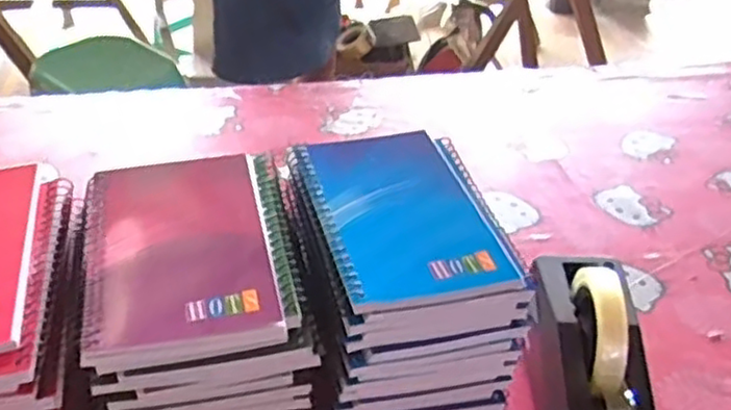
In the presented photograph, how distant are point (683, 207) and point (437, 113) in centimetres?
34.2

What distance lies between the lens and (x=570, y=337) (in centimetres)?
56.9

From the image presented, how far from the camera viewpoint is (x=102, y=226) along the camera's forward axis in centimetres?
35.2

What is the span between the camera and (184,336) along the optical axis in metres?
0.30

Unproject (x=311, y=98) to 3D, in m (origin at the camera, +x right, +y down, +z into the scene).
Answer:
(-0.076, -0.152, 1.037)

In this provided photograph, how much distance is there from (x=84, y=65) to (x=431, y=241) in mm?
1593

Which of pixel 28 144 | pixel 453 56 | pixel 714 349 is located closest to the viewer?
pixel 714 349

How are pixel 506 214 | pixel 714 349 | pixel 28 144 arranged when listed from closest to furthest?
1. pixel 714 349
2. pixel 506 214
3. pixel 28 144

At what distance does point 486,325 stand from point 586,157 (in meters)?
0.65

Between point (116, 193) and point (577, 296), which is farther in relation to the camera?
point (577, 296)

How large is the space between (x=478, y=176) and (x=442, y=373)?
580 mm

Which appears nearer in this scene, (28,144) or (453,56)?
(28,144)

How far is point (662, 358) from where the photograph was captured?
2.201 feet

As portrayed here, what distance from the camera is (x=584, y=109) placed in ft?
3.31

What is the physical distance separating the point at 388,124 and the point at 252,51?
827 millimetres

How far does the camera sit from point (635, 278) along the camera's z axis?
757mm

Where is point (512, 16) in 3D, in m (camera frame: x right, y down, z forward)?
(0.459, -0.589, 2.269)

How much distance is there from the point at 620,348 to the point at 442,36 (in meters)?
1.93

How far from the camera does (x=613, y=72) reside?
1.12 metres

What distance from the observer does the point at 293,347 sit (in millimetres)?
319

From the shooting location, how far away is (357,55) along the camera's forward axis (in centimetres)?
231.5

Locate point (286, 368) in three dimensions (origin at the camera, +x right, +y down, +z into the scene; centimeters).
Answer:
(-3.5, 7.3, 32.5)

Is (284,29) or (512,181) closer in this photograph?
(512,181)
